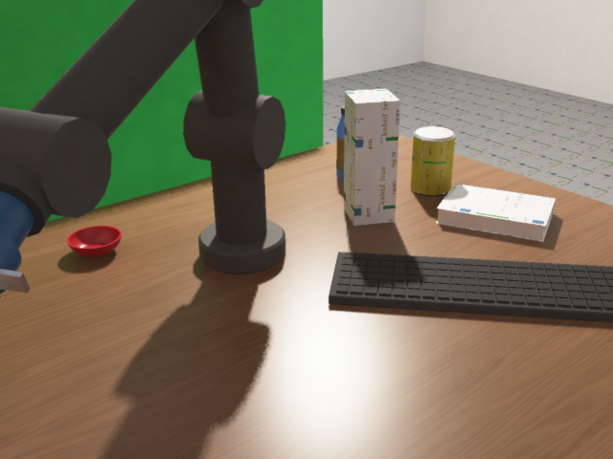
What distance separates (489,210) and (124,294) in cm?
58.6

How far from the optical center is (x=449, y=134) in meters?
1.23

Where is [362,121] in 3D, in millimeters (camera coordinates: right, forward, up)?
(86, 1073, 166)

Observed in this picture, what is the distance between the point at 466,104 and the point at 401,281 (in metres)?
3.61

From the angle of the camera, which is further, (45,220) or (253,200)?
(253,200)

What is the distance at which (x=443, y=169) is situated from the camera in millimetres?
1232

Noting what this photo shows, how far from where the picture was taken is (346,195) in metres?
1.18

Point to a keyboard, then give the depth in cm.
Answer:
[473,286], 93.3 cm

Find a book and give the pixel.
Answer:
(496,211)

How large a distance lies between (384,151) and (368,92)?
3.98 inches

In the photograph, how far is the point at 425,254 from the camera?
1053mm

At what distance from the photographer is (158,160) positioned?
1.54 meters

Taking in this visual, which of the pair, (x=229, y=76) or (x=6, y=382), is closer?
(x=6, y=382)

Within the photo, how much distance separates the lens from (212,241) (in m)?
1.02

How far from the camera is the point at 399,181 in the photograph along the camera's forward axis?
1325mm

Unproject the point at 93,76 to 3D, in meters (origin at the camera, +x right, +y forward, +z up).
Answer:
(-0.220, 0.719, 0.158)

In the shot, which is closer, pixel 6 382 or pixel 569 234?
pixel 6 382

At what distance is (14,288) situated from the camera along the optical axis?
60.6 centimetres

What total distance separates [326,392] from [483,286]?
292 mm
